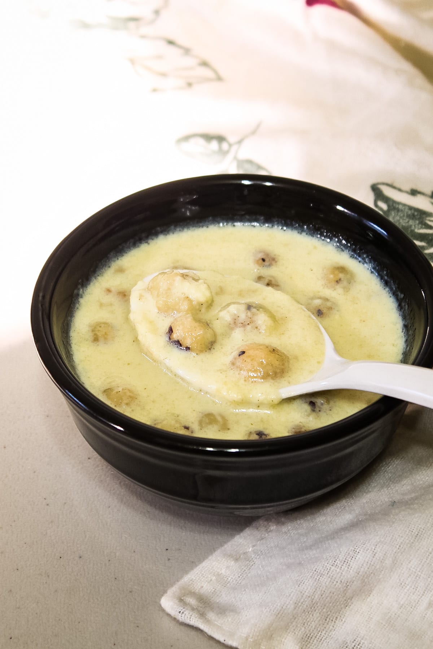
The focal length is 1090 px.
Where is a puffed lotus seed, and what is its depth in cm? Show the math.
Position in the image: (179, 292)
Endpoints: (148, 288), (211, 296)
Size in pixels = √((211 − 148)² + (296 − 288)²) = 64 px
True size ≈ 1.8 cm
Distance from the camera = focal length × true size ÷ size in pixels = 1090 × 1.8 ÷ 64 = 30.7 cm
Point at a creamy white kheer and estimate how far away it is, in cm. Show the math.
Position in the image: (228, 331)
Endpoints: (73, 341), (400, 318)
Size in pixels = √((400 − 73)² + (341 − 318)²) = 328 px
True size ≈ 9.4 cm
Distance from the camera = focal length × true size ÷ size in pixels = 1090 × 9.4 ÷ 328 = 31.2 cm
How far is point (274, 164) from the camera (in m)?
0.420
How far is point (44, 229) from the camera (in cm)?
39.7
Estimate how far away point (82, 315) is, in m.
0.322
